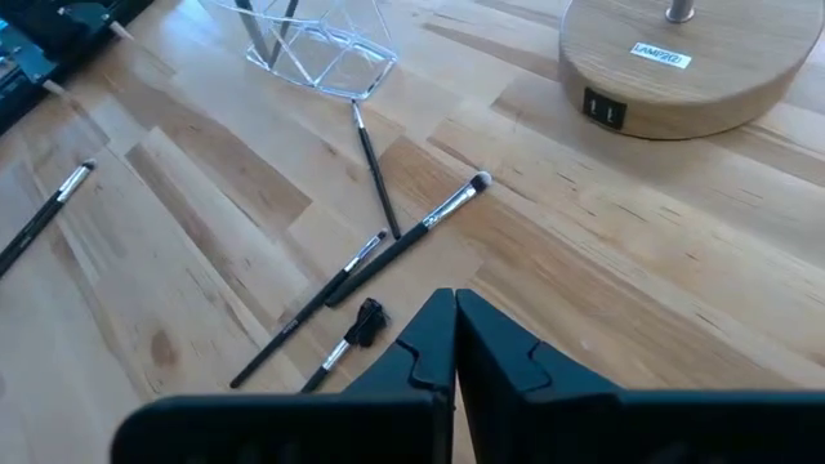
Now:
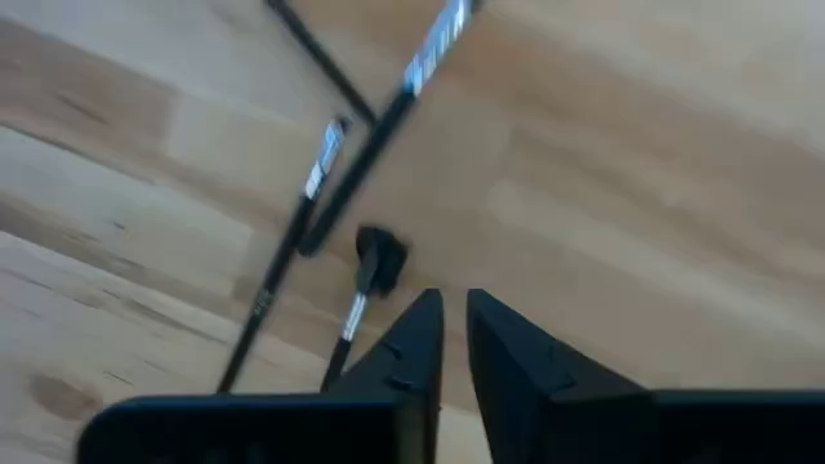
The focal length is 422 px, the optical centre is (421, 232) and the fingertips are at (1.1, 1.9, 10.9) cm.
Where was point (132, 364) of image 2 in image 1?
[206, 343]
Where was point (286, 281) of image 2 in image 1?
[309, 319]
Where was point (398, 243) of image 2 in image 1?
[382, 313]
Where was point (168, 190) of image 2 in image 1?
[279, 248]
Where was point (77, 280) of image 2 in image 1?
[211, 283]
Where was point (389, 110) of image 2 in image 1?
[410, 232]
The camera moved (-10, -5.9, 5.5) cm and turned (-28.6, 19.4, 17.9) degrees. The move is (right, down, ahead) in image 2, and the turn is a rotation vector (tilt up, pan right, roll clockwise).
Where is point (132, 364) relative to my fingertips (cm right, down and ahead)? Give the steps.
In image 1: (206, 343)
Lens distortion: small
With the camera's turn undone = (206, 343) rotated by (28.6, -19.4, -17.9) degrees = (23, 231)
Parallax in y = 231 - 364 = -133 px
Pixels from centre = 231 - 232 = -1 px
Depth = (focal length * move down - pixels from centre * move ahead) / parallax = (422 * (-5.9) - (-1) * 5.5) / (-133) = (-2489.8 - (-5.5)) / (-133) = -2484.3 / (-133) = 18.7 cm
Right of the camera: about -13.0 cm
Down from the camera: about 5.9 cm
Offset = (right, down, depth) - fingertips = (-13.0, 5.9, 18.7) - (1.1, 1.9, 10.9) = (-14.1, 4.0, 7.8) cm
If I closed now, would that point be between the fingertips? no
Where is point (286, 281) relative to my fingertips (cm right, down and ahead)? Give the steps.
In image 1: (309, 319)
Lens distortion: small
With the camera's turn undone = (309, 319) rotated by (28.6, -19.4, -17.9) degrees = (137, 164)
Parallax in x = 137 - 286 = -149 px
Pixels from centre = 137 - 421 = -284 px
Depth = (focal length * move right - pixels from centre * move ahead) / parallax = (422 * (-10) - (-284) * 5.5) / (-149) = (-4220 - (-1562)) / (-149) = -2658 / (-149) = 17.8 cm
Right of the camera = (x - centre x) * depth / focal length = (286 - 421) * 17.8 / 422 = -5.7 cm
Down from the camera = (y - centre y) * depth / focal length = (281 - 232) * 17.8 / 422 = 2.1 cm
Offset = (right, down, depth) - fingertips = (-5.7, 2.1, 17.8) - (1.1, 1.9, 10.9) = (-6.8, 0.2, 6.9) cm
If I closed now, would that point be between the fingertips? no
